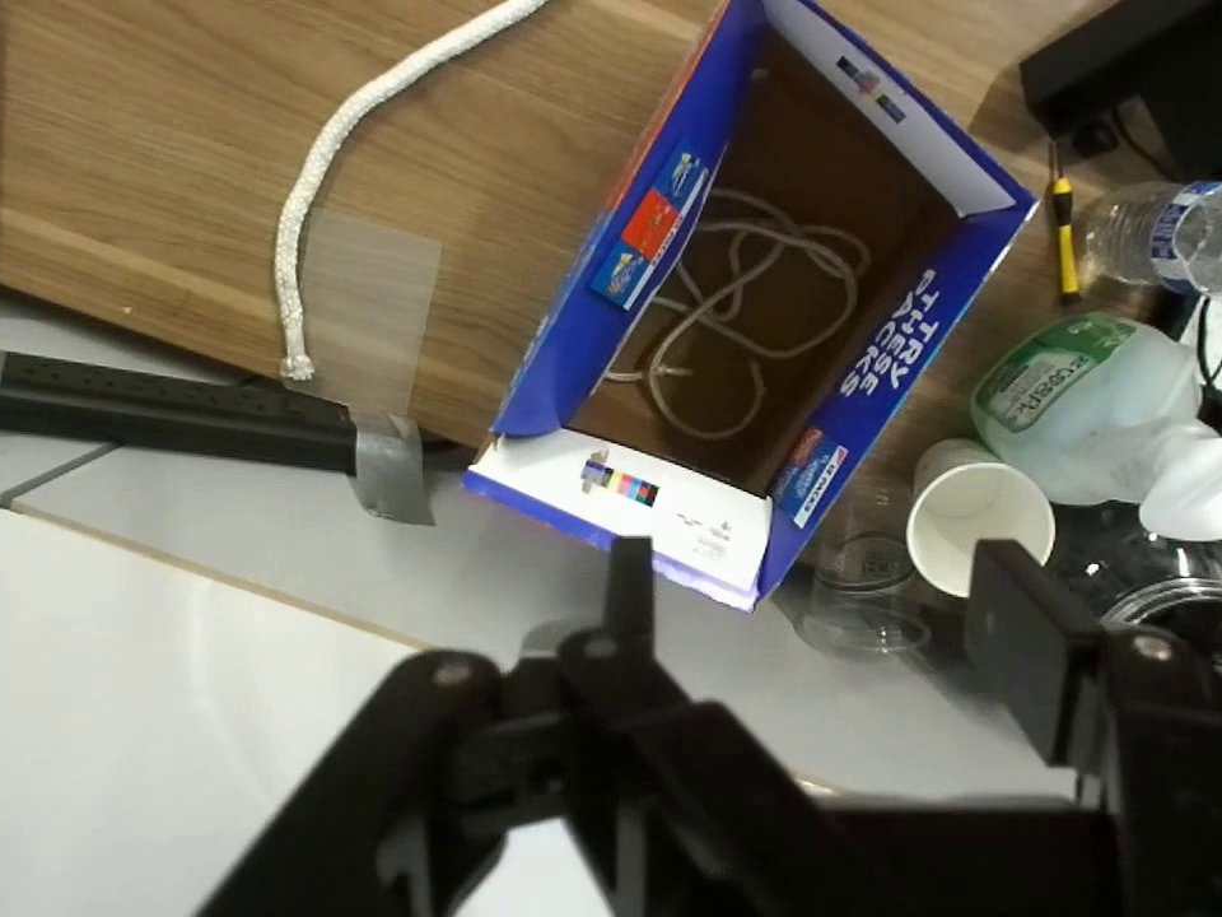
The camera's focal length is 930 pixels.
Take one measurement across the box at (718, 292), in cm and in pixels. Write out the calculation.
Actual size: about 16.8 cm
Edge pixels: (598, 220), (901, 402)
Size in pixels = sqrt((901 - 598)^2 + (402 - 220)^2) = 353 px
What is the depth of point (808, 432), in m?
0.522
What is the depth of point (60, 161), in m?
0.647
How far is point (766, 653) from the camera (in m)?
0.635
